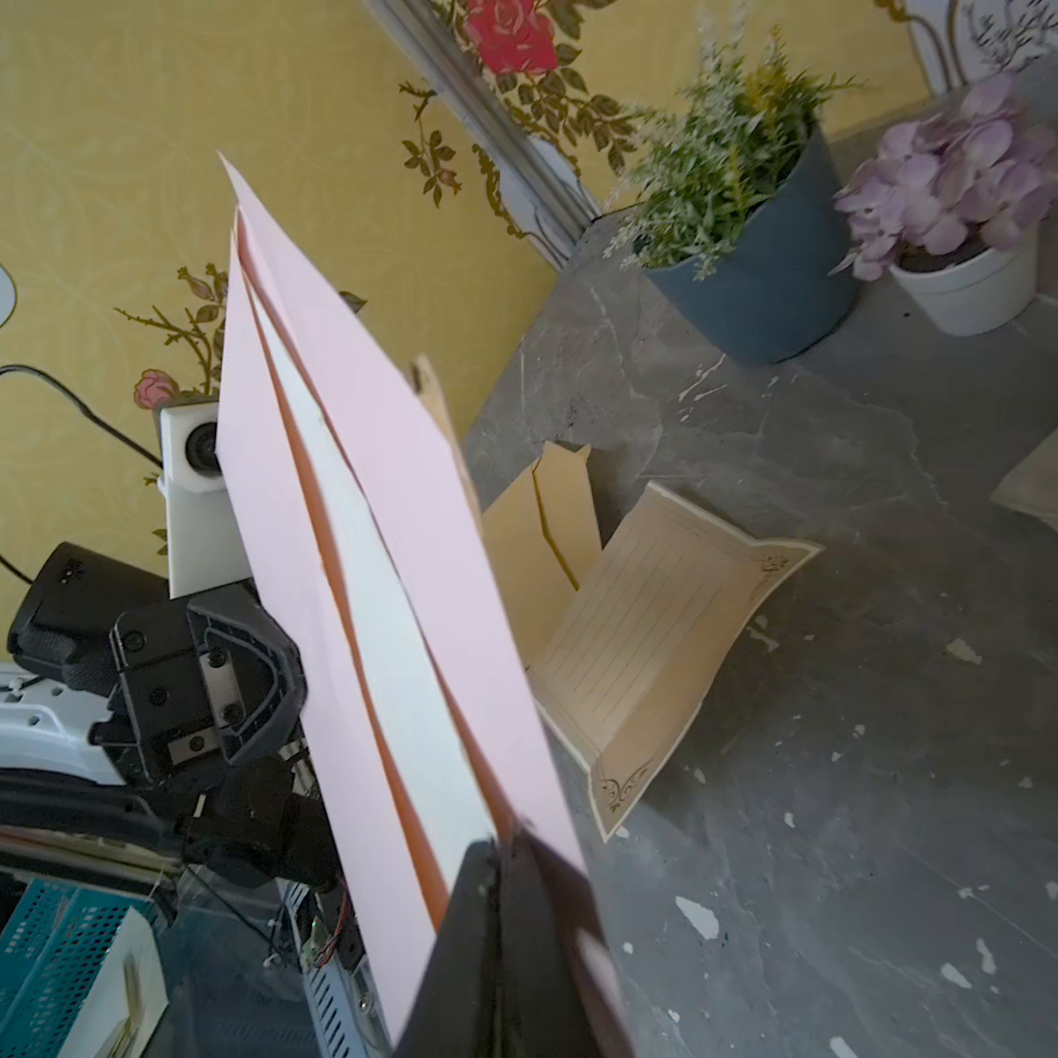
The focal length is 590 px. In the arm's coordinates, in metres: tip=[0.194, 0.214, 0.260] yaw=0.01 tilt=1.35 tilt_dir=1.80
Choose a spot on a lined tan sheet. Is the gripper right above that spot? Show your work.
Lined tan sheet: at (656, 641)
Going straight down, the gripper lands: below the image
Gap right in the image ≈ -0.077 m
Gap up in the image ≈ 0.217 m
Image right, in the arm's axes = (cos(yaw), sin(yaw)) = (cos(0.01), sin(0.01)) = (1.000, 0.010)
Image up, in the arm's axes = (-sin(yaw), cos(yaw)) = (-0.010, 1.000)
Move = gap right · image right + gap up · image up = -0.077 · (1.000, 0.010) + 0.217 · (-0.010, 1.000) = (-0.079, 0.216) m
New position = tip + move = (0.194, 0.214) + (-0.079, 0.216) = (0.115, 0.430) m
Distance to move = √((-0.079)² + 0.216²) = 0.230 m
Lined up (within 0.02 m)? 0.230 ≥ 0.02, so no
